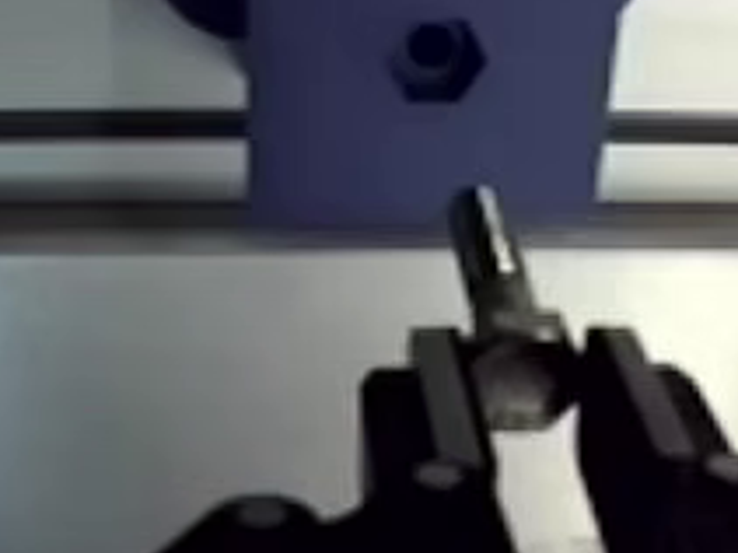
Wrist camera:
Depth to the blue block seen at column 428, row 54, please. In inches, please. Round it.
The depth is 11 inches.
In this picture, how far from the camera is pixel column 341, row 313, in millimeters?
Its depth is about 369 millimeters.
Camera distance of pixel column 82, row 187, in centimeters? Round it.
The camera is 35 centimeters from pixel column 82, row 187.
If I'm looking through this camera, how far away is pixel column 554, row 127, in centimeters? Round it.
Pixel column 554, row 127 sits about 27 centimeters away.
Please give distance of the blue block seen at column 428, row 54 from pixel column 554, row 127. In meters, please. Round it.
My estimate is 0.03 meters.
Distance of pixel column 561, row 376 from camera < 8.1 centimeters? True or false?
false
